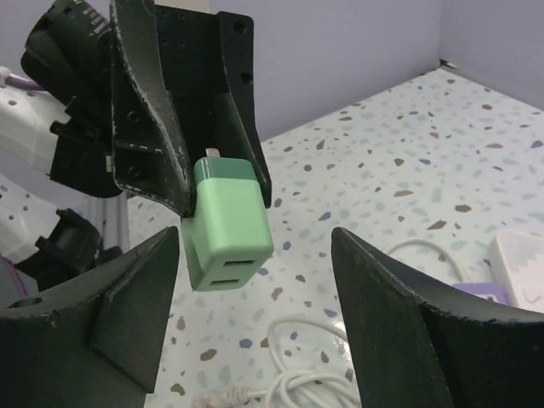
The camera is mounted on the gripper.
How much reach is still needed along the approach axis to get level with the purple power strip? [cm] Use a full sentence.
The remaining forward travel before the fingers are even with the purple power strip is 7.1 cm.
To get my fingers lined up with the green plug, which way and how far do I move sideways? [cm] Use a full sentence.
The left/right gap between the gripper fingers and the green plug measures 1.0 cm to the left.
gripper to the purple power strip: go left or go right? Use a full sentence.
To bring the tool in line with the purple power strip, nudge it right.
